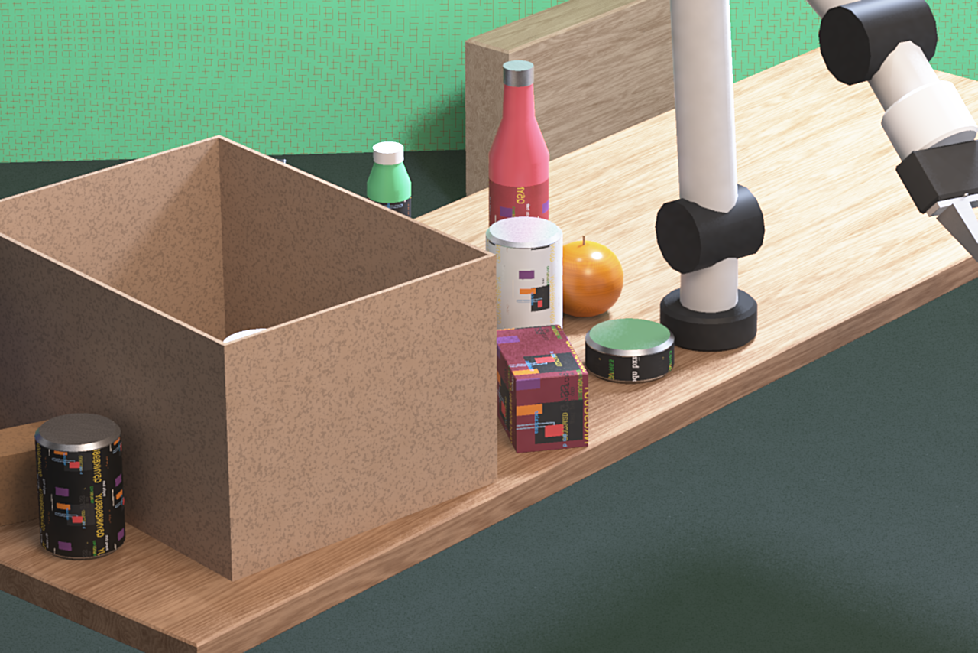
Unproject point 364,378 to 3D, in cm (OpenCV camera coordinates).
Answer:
(-10.7, 4.5, 351.3)

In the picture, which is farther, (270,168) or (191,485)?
(270,168)

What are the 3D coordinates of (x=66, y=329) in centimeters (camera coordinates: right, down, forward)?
(-37.1, 0.3, 357.9)

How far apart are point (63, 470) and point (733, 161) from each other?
2.541 ft

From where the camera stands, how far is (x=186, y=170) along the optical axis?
383.3 cm

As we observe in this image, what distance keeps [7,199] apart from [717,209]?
68.2cm

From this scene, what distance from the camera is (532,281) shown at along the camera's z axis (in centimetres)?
390.5

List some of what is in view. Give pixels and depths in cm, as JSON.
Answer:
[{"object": "can", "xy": [80, 486], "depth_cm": 348.8}]

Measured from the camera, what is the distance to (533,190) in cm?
401.8

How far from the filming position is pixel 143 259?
3830mm

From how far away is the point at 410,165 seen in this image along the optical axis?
21.459 ft

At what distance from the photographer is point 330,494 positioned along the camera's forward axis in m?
3.527

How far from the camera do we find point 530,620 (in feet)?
16.686

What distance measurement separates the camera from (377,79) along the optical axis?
6548 millimetres

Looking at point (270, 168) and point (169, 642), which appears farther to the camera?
point (270, 168)

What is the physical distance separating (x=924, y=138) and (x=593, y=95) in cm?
278.8

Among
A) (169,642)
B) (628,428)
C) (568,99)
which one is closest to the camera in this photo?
(169,642)

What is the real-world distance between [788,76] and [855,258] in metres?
0.549
